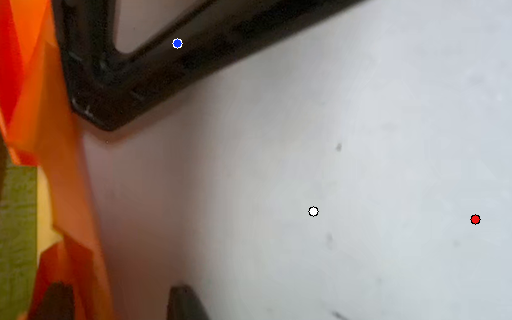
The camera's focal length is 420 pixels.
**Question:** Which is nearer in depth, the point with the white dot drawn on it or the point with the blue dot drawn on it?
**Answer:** point with the blue dot drawn on it

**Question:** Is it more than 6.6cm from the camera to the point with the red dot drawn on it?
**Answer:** yes

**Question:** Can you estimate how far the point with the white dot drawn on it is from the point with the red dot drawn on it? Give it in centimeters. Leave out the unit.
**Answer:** 2.8

